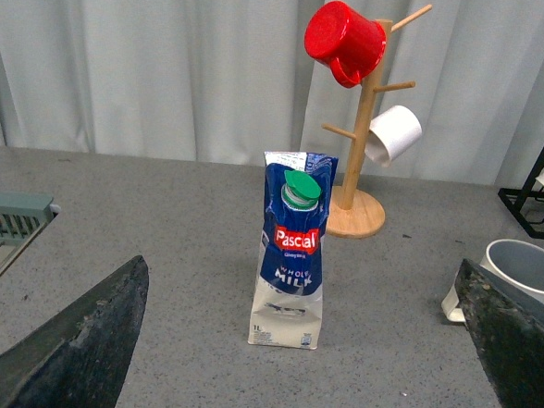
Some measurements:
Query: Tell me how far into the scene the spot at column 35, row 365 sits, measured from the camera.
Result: It's about 61 mm away.
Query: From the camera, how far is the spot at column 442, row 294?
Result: Around 476 mm.
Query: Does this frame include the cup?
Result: yep
